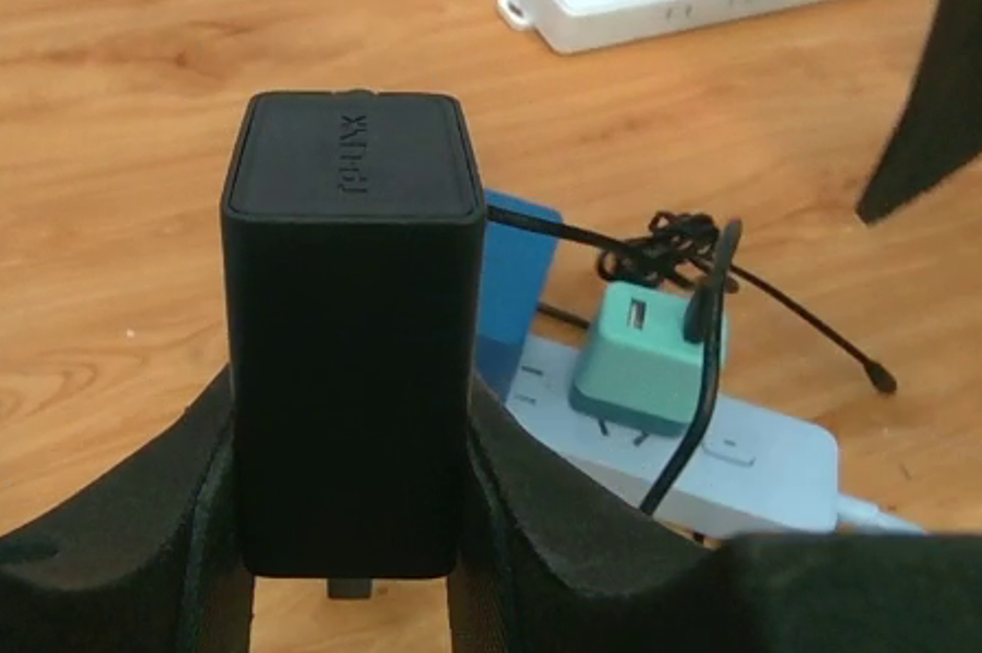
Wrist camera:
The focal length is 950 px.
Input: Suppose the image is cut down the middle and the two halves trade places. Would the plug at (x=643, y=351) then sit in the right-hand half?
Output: No
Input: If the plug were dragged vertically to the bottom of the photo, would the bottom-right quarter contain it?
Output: Yes
